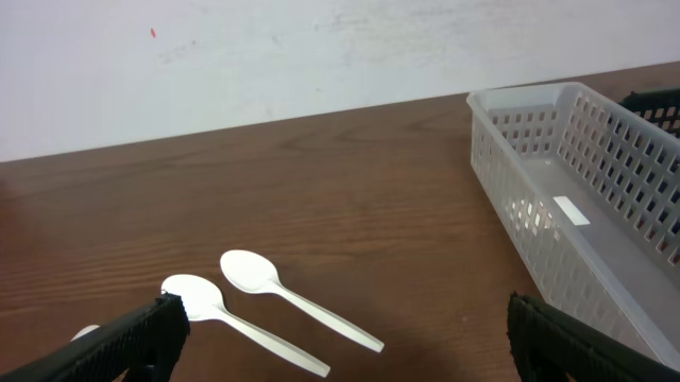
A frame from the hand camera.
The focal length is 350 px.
The white basket at (563, 144) or the white spoon at (249, 271): which is farther from the fingertips of the gripper?
Answer: The white basket.
In this photo, with respect to the white spoon at (249, 271), does the black basket at (655, 104) appear left or right?
Answer: Right.
On the screen, which way vertically is the white spoon at (249, 271) from the black basket at (655, 104)? Up or down?
Answer: Down.
